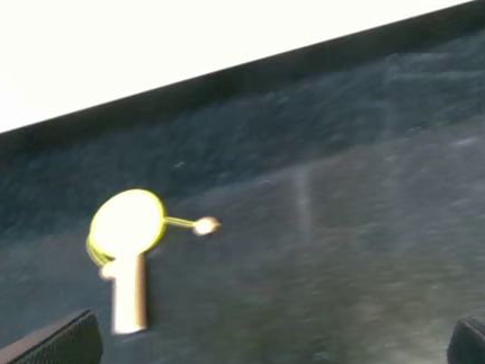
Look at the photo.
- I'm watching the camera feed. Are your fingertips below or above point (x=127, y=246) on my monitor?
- below
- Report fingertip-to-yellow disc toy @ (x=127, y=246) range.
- about 7.7 inches
